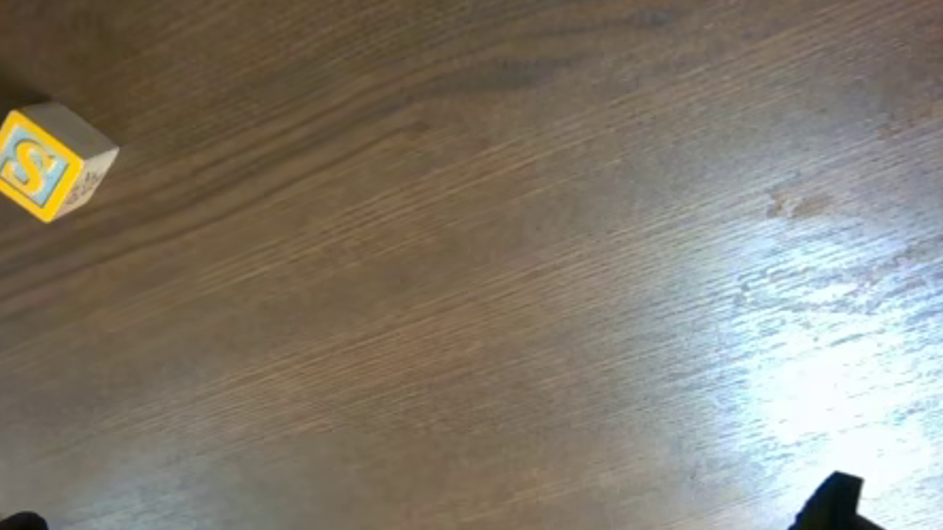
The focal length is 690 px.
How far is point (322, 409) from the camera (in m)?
0.318
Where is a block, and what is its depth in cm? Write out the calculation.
Pixel: (47, 160)
Endpoints: (18, 203), (77, 115)
Span in the image = sqrt((77 - 18)^2 + (203 - 115)^2) = 106 px
True span: about 4.1 cm
Depth = focal length * true span / span in the image = 690 * 4.1 / 106 = 26.7 cm
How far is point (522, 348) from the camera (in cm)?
30.0
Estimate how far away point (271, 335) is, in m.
0.305
